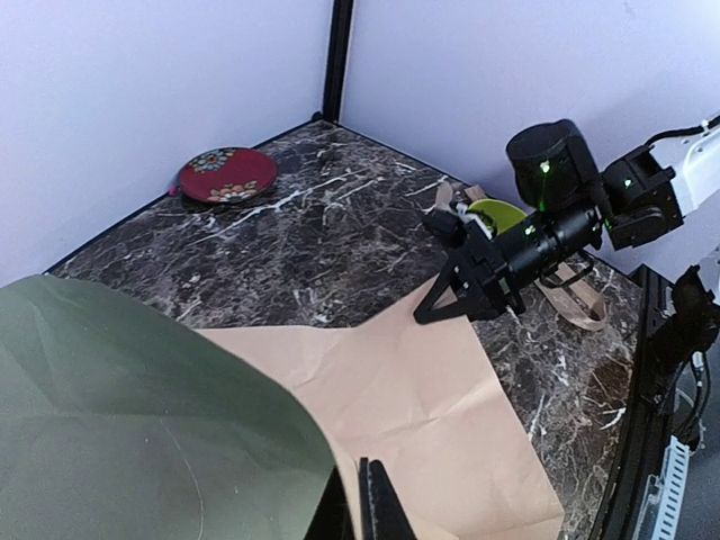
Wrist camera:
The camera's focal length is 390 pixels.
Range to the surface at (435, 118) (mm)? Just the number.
707

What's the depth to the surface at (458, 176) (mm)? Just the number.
747

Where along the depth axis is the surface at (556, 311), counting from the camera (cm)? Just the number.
47.7

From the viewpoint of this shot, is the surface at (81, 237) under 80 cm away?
yep

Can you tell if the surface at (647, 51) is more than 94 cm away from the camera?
nope

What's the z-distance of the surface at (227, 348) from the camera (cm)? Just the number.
38.6

